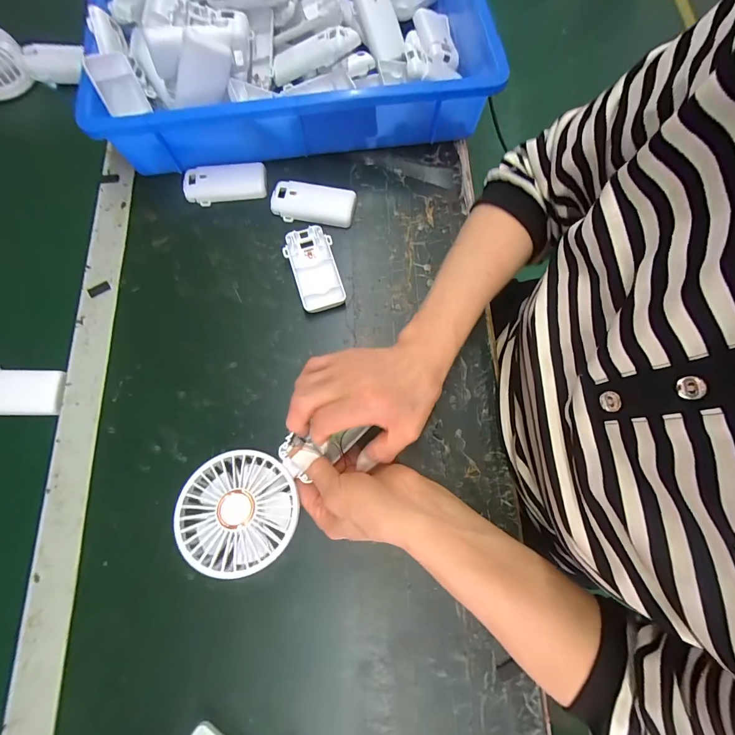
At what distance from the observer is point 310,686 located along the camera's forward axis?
292mm

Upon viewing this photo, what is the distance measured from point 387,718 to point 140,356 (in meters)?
0.393

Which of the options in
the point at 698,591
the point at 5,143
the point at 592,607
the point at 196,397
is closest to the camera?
the point at 698,591

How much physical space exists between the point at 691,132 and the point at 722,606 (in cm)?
22.0

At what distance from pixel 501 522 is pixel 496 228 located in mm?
259

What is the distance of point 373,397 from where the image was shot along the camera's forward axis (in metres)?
0.251

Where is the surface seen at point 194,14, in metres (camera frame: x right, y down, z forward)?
(-0.190, -0.386, 0.388)

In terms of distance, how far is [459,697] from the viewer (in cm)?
28.9

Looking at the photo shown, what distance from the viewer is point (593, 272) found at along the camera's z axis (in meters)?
0.230

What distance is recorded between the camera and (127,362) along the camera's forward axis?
1.188ft

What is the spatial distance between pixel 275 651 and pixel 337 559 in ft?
0.279

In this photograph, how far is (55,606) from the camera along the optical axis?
30.6cm

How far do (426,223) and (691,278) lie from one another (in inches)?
10.85

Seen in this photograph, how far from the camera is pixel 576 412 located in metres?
0.226

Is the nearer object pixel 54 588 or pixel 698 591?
pixel 698 591

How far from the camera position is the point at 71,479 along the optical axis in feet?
1.098

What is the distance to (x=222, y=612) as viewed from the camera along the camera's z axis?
30.1 centimetres

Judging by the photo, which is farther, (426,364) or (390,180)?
(390,180)

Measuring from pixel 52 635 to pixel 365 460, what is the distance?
0.304m

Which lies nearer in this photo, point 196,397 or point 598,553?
point 598,553

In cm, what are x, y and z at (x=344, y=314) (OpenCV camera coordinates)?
(-2.5, -5.7, 37.9)

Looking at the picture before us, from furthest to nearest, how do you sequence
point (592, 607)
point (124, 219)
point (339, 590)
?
point (124, 219) → point (339, 590) → point (592, 607)

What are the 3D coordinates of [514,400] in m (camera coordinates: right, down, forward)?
(0.128, 0.029, 0.310)
